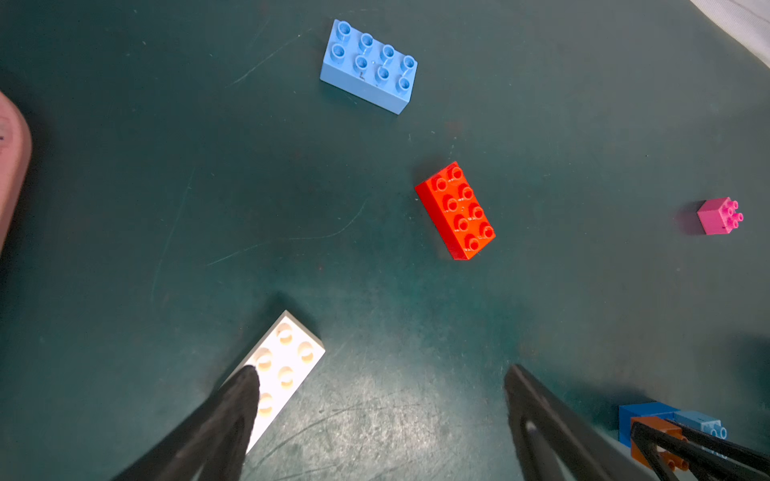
how far away is the orange block at (661, 425) from the camera in this shot
(Unit: centimeters)
23.1
How long is the long blue brick at (365, 67), measured along its longest visible side (centimeters)?
6.1
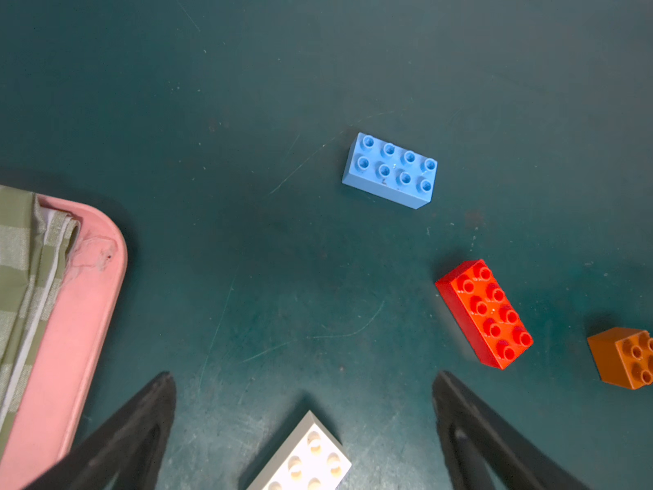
how far away is the orange block at (624, 349) from the camera in this shot
(Unit: centimeters)
19.5
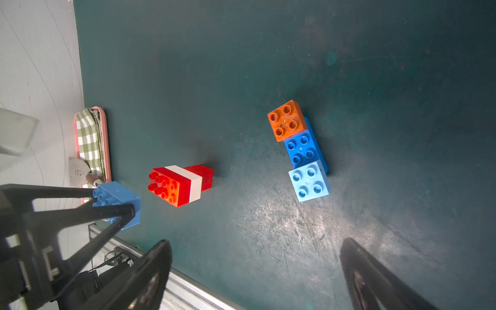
how far away is the blue brick at (309, 179) from the camera in this shot
(Unit: centimeters)
17.7
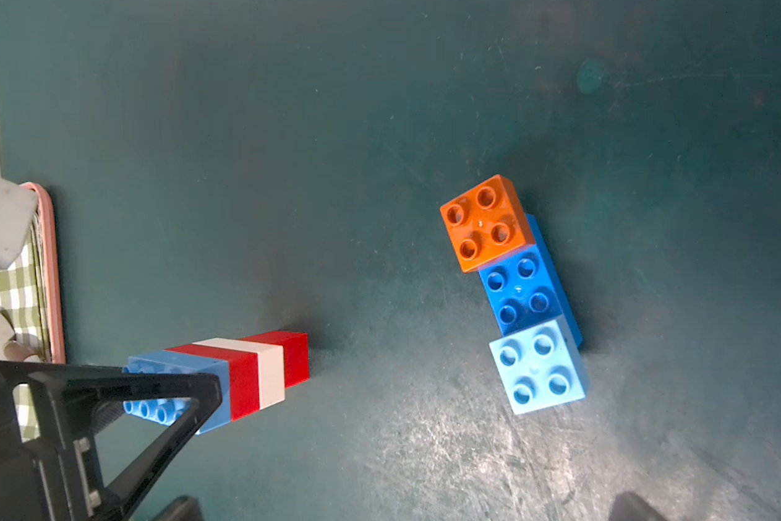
how far away is the blue brick at (537, 359) from the camera in this shot
(Unit: centimeters)
17.9
